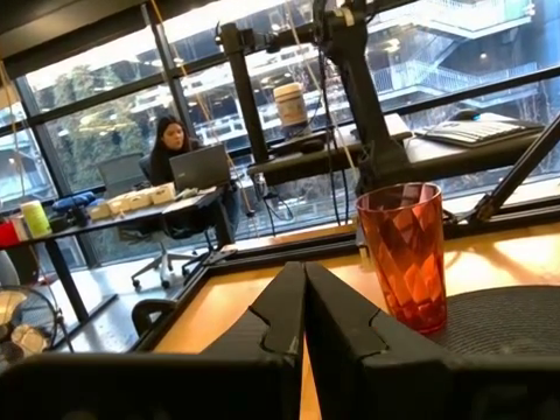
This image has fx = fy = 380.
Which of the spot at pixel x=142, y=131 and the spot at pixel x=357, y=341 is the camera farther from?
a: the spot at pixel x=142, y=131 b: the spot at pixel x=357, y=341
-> a
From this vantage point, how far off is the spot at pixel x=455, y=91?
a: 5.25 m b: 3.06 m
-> b
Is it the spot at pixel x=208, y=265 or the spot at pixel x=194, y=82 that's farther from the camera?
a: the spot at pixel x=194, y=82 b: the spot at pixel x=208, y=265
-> a
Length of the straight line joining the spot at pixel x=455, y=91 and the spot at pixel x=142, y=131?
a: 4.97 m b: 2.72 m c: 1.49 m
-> b
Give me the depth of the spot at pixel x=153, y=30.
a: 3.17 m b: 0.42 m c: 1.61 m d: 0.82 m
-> a
